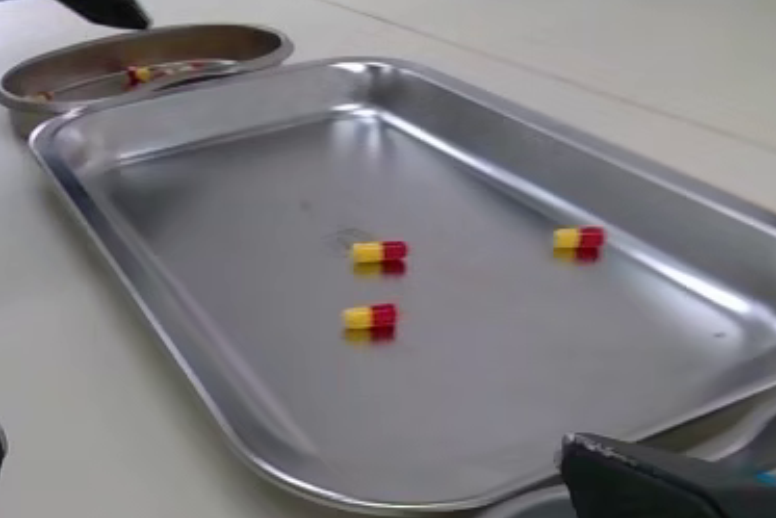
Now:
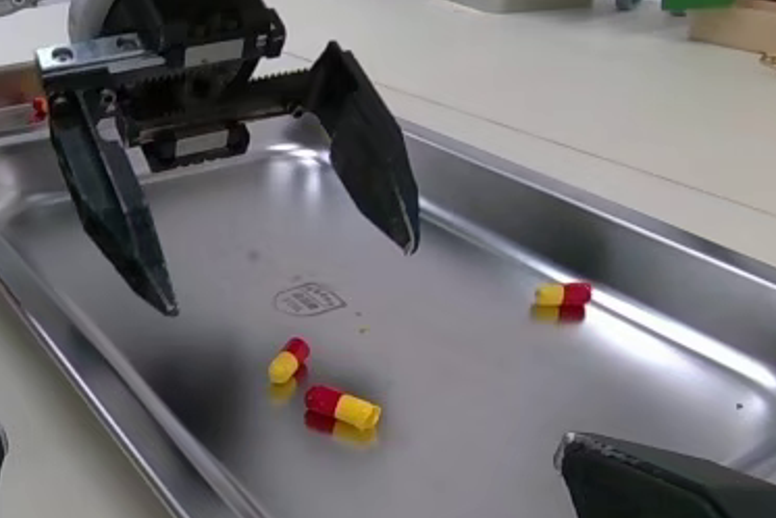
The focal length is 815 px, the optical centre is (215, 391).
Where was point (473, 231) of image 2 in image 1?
[511, 182]
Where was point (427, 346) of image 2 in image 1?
[447, 282]
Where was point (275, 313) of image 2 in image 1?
[317, 253]
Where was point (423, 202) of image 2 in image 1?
[466, 159]
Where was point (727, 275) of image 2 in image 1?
[726, 218]
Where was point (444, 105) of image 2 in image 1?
[512, 62]
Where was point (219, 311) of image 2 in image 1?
[270, 252]
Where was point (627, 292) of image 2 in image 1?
[637, 235]
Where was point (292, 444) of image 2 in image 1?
[314, 359]
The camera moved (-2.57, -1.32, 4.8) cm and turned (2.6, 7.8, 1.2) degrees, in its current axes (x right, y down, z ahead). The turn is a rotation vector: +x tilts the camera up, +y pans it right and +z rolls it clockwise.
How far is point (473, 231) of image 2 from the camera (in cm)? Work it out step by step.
In image 1: (511, 182)
Lens distortion: small
Corrected for the turn = (511, 182) rotated by (-2.6, -7.8, -1.2) degrees = (384, 223)
Shift in x = 384 − 473 = -89 px
Pixels from centre = 384 − 215 = 169 px
Depth = (focal length × move right − pixels from centre × move ahead) ÷ shift = (815 × (-2.57) − 169 × 4.8) ÷ (-89) = (-2094.55 − 811.2) ÷ (-89) = -2905.75 ÷ (-89) = 32.6 cm
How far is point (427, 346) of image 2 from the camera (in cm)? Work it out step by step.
In image 1: (447, 282)
Lens distortion: small
Corrected for the turn = (447, 282) rotated by (-2.6, -7.8, -1.2) degrees = (328, 319)
Shift in x = 328 − 427 = -99 px
Pixels from centre = 328 − 215 = 113 px
Depth = (focal length × move right − pixels from centre × move ahead) ÷ shift = (815 × (-2.57) − 113 × 4.8) ÷ (-99) = (-2094.55 − 542.4) ÷ (-99) = -2636.95 ÷ (-99) = 26.6 cm
